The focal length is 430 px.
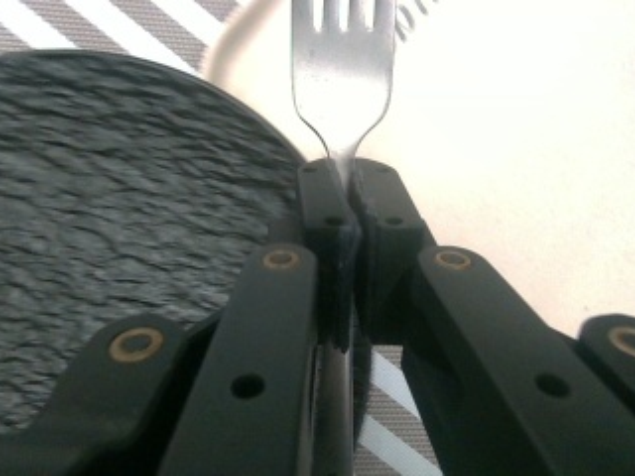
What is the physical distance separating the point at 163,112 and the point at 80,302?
0.077 metres

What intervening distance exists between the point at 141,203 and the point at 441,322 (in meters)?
0.128

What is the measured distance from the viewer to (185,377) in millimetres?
63

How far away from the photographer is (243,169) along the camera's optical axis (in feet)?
0.525

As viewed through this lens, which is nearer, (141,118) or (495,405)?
(495,405)

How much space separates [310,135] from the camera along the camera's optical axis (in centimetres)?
17.9

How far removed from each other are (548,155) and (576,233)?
0.036 m

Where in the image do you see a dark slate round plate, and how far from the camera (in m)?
(72, 199), 0.158 m

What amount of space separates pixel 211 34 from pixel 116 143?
0.203ft

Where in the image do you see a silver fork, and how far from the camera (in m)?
(344, 60), 0.116 m

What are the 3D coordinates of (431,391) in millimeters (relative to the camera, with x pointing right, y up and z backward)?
(20, -27, -76)

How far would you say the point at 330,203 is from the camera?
9.6 centimetres

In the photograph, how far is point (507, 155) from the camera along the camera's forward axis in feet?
0.616

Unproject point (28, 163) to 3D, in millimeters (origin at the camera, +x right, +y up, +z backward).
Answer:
(-105, 27, -155)

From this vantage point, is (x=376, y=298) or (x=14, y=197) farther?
(x=14, y=197)

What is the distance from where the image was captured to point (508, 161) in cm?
18.8

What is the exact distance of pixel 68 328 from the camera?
15.9 cm

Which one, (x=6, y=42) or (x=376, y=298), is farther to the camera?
(x=6, y=42)

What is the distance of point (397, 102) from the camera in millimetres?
183

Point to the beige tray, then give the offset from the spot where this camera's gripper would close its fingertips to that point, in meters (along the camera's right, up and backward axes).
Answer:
(536, 149), offset (0.093, 0.034, -0.082)
